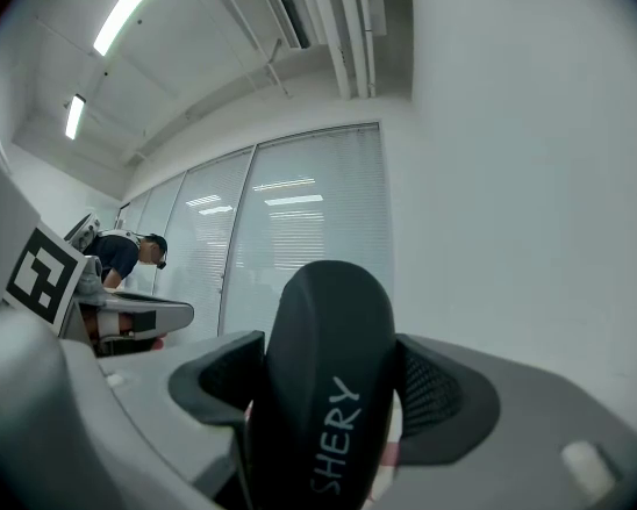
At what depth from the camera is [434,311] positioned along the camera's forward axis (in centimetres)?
71.2

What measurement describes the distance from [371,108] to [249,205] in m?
1.229

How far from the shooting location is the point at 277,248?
1.072m

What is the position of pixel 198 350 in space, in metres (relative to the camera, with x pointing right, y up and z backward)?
(-0.058, -0.046, -0.071)

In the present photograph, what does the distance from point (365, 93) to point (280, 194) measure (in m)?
1.136

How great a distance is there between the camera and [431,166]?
86.0cm

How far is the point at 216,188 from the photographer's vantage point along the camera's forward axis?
1.427m

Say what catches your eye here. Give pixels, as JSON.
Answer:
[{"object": "black glasses case", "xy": [320, 399]}]

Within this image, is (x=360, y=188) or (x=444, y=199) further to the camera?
(x=360, y=188)

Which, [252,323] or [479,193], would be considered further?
[252,323]

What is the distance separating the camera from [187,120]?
2.101 metres

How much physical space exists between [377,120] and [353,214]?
2.640 ft

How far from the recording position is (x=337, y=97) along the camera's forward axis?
1245 millimetres

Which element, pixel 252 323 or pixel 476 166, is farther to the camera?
pixel 252 323

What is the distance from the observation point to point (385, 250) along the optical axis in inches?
34.52

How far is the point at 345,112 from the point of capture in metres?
1.169

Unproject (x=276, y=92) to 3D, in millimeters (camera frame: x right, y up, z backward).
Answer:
(-521, 1880, -1564)

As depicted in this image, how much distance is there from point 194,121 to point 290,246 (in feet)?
10.109
